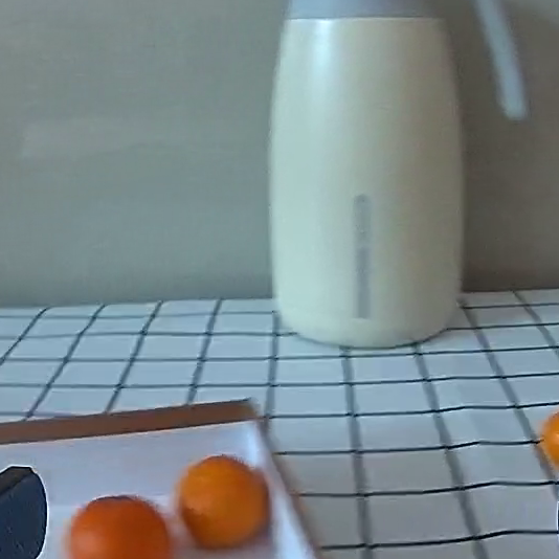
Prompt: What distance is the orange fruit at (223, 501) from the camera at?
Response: Depth: 306 mm.

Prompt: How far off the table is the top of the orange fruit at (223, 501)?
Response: It reaches 39 mm.

